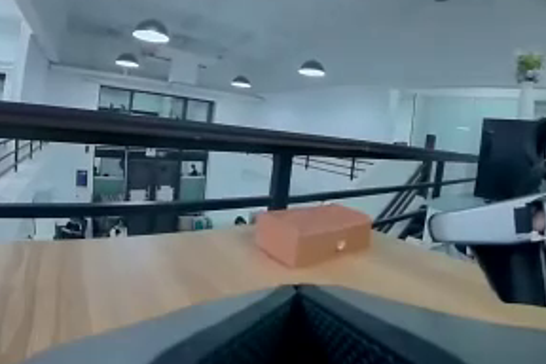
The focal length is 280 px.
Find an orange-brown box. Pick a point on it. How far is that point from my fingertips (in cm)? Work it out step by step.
Where the fingertips would meet: at (311, 278), depth ≈ 11.0 cm
Orange-brown box: at (311, 236), depth ≈ 55.0 cm
Forward = object depth − fingertip depth = 55.0 − 11.0 = 44.0 cm
Right of the fingertips ≈ 3.1 cm
Down from the fingertips ≈ 12.2 cm
Distance = √(forward² + right² + down²) = √(44.0² + 3.1² + 12.2²) = 45.8 cm
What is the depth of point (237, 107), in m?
7.93
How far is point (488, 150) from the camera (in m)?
1.49
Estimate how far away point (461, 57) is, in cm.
449.0
